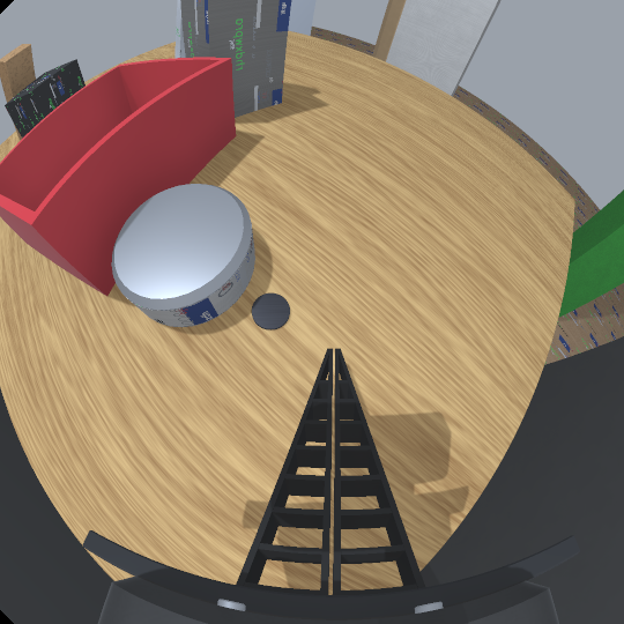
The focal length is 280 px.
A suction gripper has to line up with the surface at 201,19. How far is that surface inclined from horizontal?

90 deg

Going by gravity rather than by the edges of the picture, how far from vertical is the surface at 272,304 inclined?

90 deg

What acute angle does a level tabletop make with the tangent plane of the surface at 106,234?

90 deg

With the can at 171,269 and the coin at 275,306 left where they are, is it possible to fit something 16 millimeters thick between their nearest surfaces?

no

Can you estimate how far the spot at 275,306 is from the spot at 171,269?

62 millimeters

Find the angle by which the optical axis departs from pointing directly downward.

22 deg

